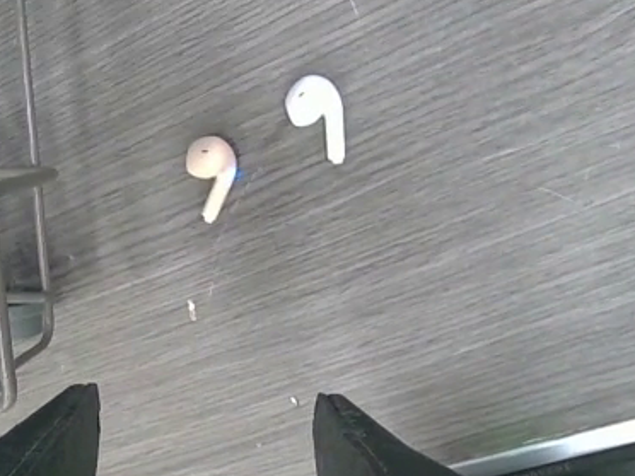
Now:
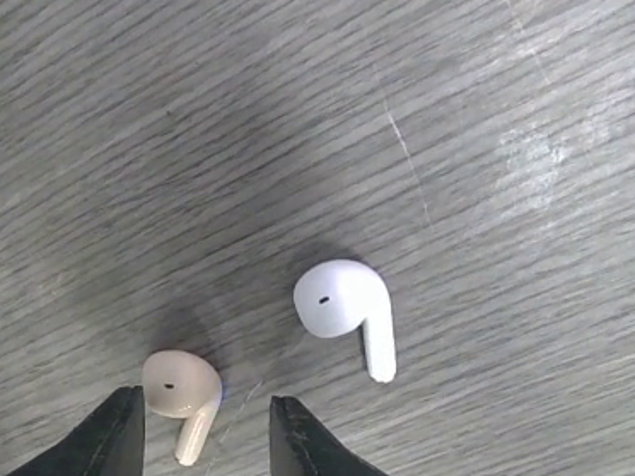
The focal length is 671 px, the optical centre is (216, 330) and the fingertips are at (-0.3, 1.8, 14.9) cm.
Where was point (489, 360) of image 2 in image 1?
[402, 157]
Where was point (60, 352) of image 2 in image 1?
[137, 141]
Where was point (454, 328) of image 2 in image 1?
[382, 133]
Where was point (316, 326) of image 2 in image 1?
[296, 118]
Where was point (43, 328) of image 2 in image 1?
[129, 124]
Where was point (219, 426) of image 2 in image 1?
[232, 199]
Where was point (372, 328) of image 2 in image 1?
[329, 124]
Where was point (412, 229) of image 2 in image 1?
[358, 65]
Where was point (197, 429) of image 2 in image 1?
[217, 191]
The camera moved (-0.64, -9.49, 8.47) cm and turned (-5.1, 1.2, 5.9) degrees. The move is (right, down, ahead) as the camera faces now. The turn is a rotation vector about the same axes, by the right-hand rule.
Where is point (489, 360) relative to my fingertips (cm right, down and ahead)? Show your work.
In image 1: (402, 157)
Lens distortion: small
Without the rotation = (402, 157) rotated by (5.1, -1.2, -5.9) degrees = (370, 75)
Disparity in y = 75 − 360 = -285 px
Pixels from centre = 75 − 330 = -255 px
Depth = (focal length × move down − pixels from centre × move ahead) / disparity = (671 × (-9.49) − (-255) × 8.47) / (-285) = (-6367.79 − (-2159.85)) / (-285) = -4207.94 / (-285) = 14.8 cm
Right of the camera = (x − centre x) × depth / focal length = (489 − 216) × 14.8 / 671 = 6.0 cm
Down from the camera = (y − centre y) × depth / focal length = (360 − 330) × 14.8 / 671 = 0.7 cm
Offset = (right, down, depth) − fingertips = (6.0, 0.7, 14.8) − (-0.3, 1.8, 14.9) = (6.3, -1.1, -0.1) cm
Between the fingers? no
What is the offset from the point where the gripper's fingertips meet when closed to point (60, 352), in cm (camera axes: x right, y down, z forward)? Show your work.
In image 1: (137, 141)
Lens distortion: small
Without the rotation = (137, 141) rotated by (5.1, -1.2, -5.9) degrees = (97, 84)
Disparity in y = 84 − 352 = -268 px
Pixels from centre = 84 − 330 = -246 px
Depth = (focal length × move down − pixels from centre × move ahead) / disparity = (671 × (-9.49) − (-246) × 8.47) / (-268) = (-6367.79 − (-2083.62)) / (-268) = -4284.17 / (-268) = 16.0 cm
Right of the camera = (x − centre x) × depth / focal length = (60 − 216) × 16.0 / 671 = -3.7 cm
Down from the camera = (y − centre y) × depth / focal length = (352 − 330) × 16.0 / 671 = 0.5 cm
Offset = (right, down, depth) − fingertips = (-3.7, 0.5, 16.0) − (-0.3, 1.8, 14.9) = (-3.4, -1.3, 1.1) cm
Between the fingers? no
